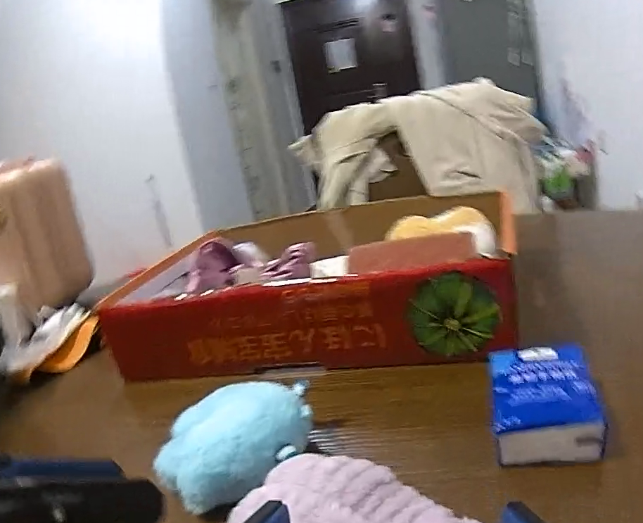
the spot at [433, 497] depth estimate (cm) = 21.8
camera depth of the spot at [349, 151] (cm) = 122.0
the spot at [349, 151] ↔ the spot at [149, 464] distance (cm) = 101.2
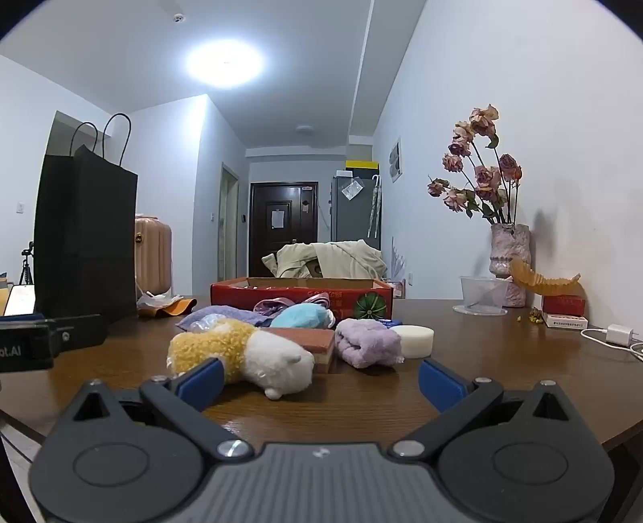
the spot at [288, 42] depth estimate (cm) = 191.6
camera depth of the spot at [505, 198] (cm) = 73.8
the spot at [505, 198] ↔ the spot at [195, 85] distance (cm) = 323.8
